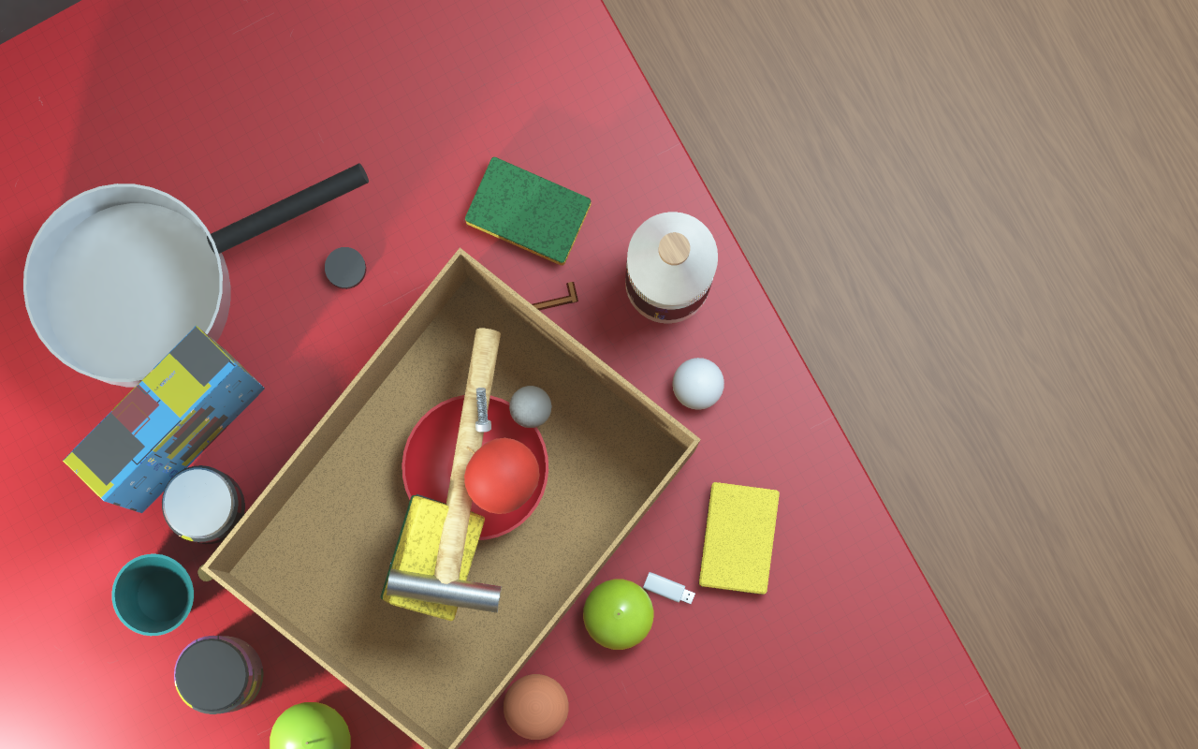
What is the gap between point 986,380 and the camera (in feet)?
14.968

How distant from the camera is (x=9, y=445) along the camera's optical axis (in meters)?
3.804

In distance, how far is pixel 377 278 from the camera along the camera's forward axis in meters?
3.818

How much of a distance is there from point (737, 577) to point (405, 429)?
1.224ft

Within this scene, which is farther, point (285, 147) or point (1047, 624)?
point (1047, 624)

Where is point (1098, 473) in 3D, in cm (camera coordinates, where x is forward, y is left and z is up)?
(455.4, -61.5, -12.2)

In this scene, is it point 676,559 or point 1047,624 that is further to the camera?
point 1047,624

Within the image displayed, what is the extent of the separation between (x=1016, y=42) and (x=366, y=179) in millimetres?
1197

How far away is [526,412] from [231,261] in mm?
357

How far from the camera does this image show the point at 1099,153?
458.4 centimetres

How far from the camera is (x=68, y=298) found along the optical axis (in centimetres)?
381.2

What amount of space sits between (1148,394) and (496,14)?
3.736 feet

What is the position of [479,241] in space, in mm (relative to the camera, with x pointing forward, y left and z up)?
(3821, 123, 138)

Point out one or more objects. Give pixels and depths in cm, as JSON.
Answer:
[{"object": "pot", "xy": [140, 273], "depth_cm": 381.4}, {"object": "ball", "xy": [535, 707], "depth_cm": 371.8}]

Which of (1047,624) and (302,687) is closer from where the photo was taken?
(302,687)

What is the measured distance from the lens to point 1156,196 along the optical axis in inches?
180.33

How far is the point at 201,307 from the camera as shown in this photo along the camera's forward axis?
3.811 m

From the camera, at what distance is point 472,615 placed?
12.431ft
